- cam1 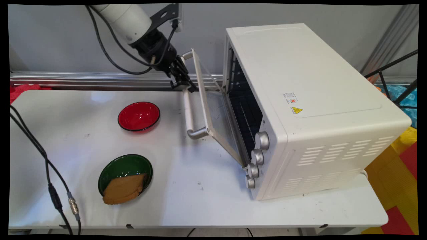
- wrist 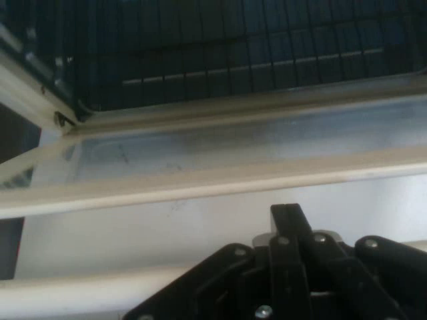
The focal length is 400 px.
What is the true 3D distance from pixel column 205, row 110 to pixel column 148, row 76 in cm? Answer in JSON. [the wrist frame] {"answer_cm": 8.3}
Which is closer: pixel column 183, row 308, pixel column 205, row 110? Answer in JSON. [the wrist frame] {"answer": "pixel column 183, row 308"}
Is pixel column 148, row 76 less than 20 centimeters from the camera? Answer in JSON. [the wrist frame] {"answer": false}
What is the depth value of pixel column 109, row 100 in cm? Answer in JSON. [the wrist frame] {"answer_cm": 45.6}
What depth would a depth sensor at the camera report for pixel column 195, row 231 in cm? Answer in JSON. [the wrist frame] {"answer_cm": 42.8}
